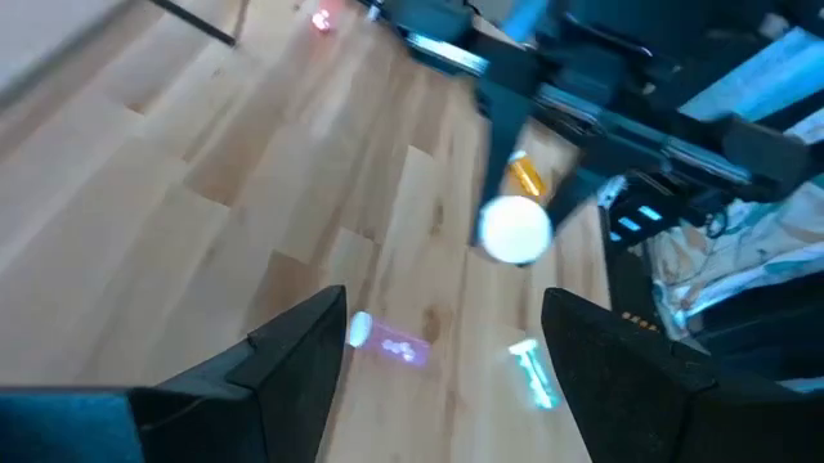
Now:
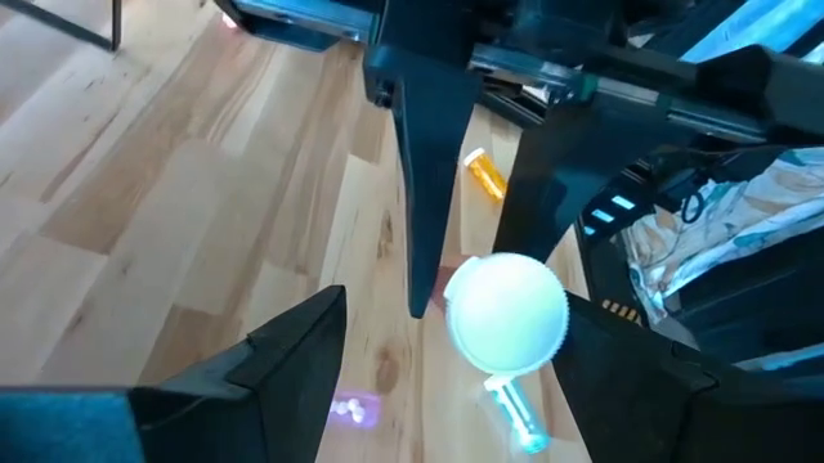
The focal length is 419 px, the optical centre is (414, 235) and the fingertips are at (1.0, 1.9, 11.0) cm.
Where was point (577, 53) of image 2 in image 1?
[600, 101]
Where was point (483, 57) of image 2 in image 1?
[545, 92]
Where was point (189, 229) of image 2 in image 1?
[287, 193]
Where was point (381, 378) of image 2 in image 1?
[427, 331]
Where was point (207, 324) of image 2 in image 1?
[298, 270]
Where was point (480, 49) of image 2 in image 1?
[545, 87]
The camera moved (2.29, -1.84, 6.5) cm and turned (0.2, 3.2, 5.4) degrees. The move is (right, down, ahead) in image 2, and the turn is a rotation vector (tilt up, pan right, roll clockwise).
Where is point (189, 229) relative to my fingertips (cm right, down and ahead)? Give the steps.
Match in image 1: (287, 193)
Lens distortion: small
With the camera's turn undone = (287, 193) rotated by (-0.2, -3.2, -5.4) degrees = (258, 207)
Shift in x = 258 − 189 = 69 px
Pixels from centre = 258 − 414 = -156 px
Depth = (focal length × move right − pixels from centre × move ahead) ÷ shift = (419 × 2.29 − (-156) × 6.5) ÷ 69 = (959.51 − (-1014)) ÷ 69 = 1973.51 ÷ 69 = 28.6 cm
Right of the camera = (x − centre x) × depth ÷ focal length = (189 − 414) × 28.6 ÷ 419 = -15.4 cm
Down from the camera = (y − centre y) × depth ÷ focal length = (229 − 235) × 28.6 ÷ 419 = -0.4 cm
Offset = (right, down, depth) − fingertips = (-15.4, -0.4, 28.6) − (1.0, 1.9, 11.0) = (-16.4, -2.3, 17.6) cm
Would the fingertips close on that exact spot? no
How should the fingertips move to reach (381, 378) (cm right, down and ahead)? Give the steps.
Match in image 1: (427, 331)
Lens distortion: small
With the camera's turn undone = (427, 331) rotated by (-0.2, -3.2, -5.4) degrees = (413, 332)
Shift in y = 332 − 378 = -46 px
Pixels from centre = 332 − 235 = 97 px
Depth = (focal length × move down − pixels from centre × move ahead) ÷ shift = (419 × (-1.84) − 97 × 6.5) ÷ (-46) = (-770.96 − 630.5) ÷ (-46) = -1401.46 ÷ (-46) = 30.5 cm
Right of the camera = (x − centre x) × depth ÷ focal length = (381 − 414) × 30.5 ÷ 419 = -2.4 cm
Down from the camera = (y − centre y) × depth ÷ focal length = (378 − 235) × 30.5 ÷ 419 = 10.4 cm
Offset = (right, down, depth) − fingertips = (-2.4, 10.4, 30.5) − (1.0, 1.9, 11.0) = (-3.4, 8.5, 19.5) cm
Would the fingertips close on that exact spot? no
